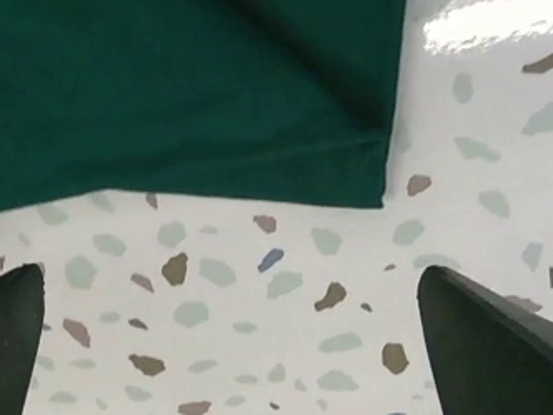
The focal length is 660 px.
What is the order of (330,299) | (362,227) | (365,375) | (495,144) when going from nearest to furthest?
(495,144)
(362,227)
(330,299)
(365,375)

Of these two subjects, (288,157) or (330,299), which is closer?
(288,157)

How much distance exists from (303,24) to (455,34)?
0.054 m

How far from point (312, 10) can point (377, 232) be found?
10.0cm

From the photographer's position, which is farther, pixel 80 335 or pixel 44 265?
pixel 80 335

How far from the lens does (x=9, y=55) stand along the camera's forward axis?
24.5 centimetres

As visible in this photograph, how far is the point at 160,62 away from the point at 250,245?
0.313 feet

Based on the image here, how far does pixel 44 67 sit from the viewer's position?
246 mm

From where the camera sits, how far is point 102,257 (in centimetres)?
31.1

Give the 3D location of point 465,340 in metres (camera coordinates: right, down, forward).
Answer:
(0.035, 0.024, 0.123)

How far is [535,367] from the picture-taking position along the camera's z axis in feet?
0.312

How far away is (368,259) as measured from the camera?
0.962 ft

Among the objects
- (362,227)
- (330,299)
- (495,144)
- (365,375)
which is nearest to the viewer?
(495,144)

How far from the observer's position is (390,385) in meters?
0.333

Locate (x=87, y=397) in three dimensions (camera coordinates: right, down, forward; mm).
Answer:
(-107, 108, 367)

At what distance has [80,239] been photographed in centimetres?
30.6

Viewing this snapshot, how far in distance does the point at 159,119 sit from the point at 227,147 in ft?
0.093

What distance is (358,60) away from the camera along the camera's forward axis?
0.243 metres

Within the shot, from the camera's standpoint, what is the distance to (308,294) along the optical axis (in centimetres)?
30.8

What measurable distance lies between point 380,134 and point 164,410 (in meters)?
0.209

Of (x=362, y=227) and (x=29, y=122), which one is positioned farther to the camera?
(x=362, y=227)

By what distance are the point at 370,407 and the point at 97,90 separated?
211mm

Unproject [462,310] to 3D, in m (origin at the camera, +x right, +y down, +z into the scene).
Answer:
(0.035, 0.019, 0.125)
